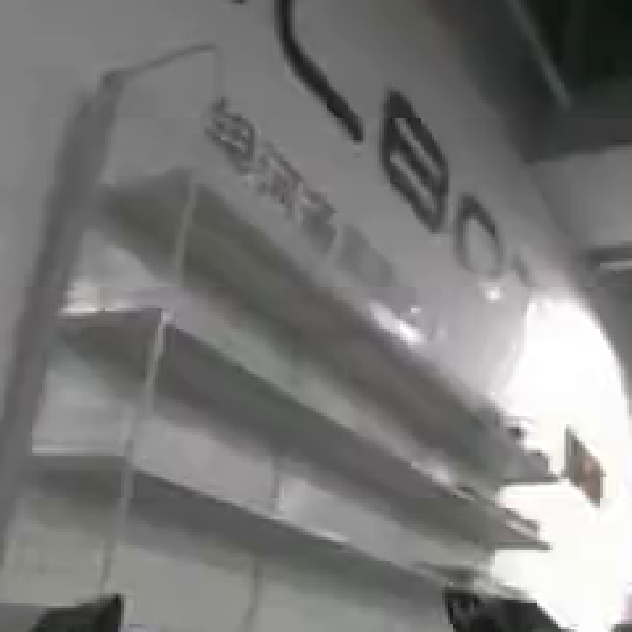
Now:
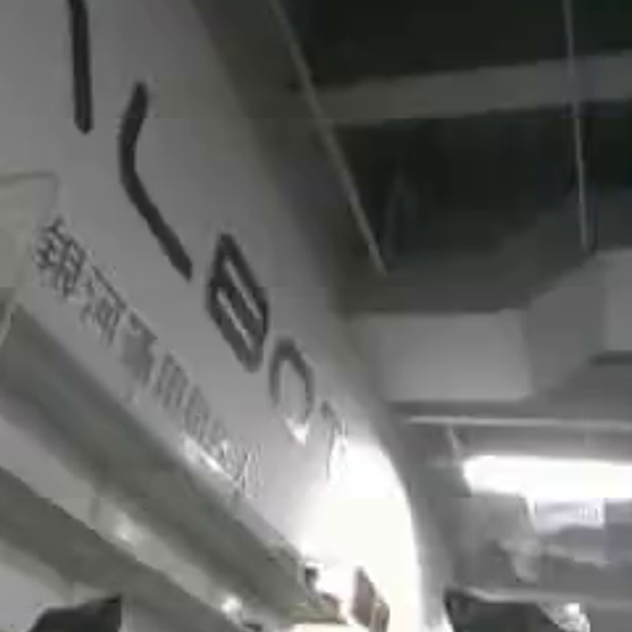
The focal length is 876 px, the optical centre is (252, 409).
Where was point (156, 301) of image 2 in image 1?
[327, 173]
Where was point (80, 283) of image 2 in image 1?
[254, 160]
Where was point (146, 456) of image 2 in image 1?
[339, 327]
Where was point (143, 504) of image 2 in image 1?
[342, 374]
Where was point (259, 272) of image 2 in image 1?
[433, 126]
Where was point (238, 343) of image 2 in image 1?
[418, 205]
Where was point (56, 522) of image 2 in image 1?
[261, 395]
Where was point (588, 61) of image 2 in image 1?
out of view
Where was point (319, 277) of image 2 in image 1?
[500, 123]
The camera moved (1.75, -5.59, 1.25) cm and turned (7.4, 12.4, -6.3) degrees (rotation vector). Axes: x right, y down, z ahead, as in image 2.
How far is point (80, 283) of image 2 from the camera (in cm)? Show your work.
In image 1: (254, 160)
Lens distortion: small
Without the rotation = (254, 160) rotated by (-7.4, -12.4, 6.3) degrees = (86, 266)
Shift in y = 266 - 283 = -17 px
Pixels from centre = 266 - 409 = -143 px
Depth = (focal length * move down - pixels from centre * move ahead) / shift = (876 * (-5.59) - (-143) * 1.25) / (-17) = (-4896.84 - (-178.75)) / (-17) = -4718.09 / (-17) = 277.5 cm
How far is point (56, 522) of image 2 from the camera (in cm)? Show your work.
In image 1: (261, 395)
Lens distortion: small
Without the rotation = (261, 395) rotated by (-7.4, -12.4, 6.3) degrees = (64, 500)
Shift in y = 500 - 522 = -22 px
Pixels from centre = 500 - 409 = 91 px
Depth = (focal length * move down - pixels from centre * move ahead) / shift = (876 * (-5.59) - 91 * 1.25) / (-22) = (-4896.84 - 113.75) / (-22) = -5010.59 / (-22) = 227.8 cm
